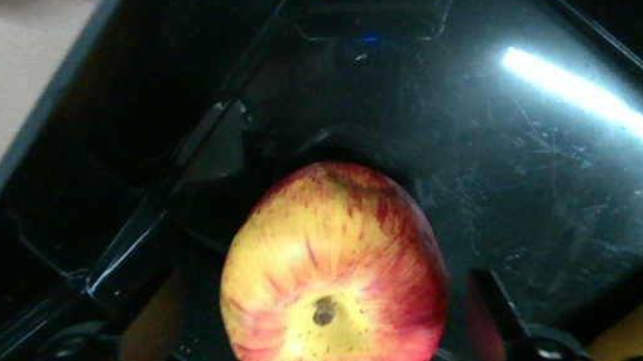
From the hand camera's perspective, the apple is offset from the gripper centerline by 18 millimeters up.
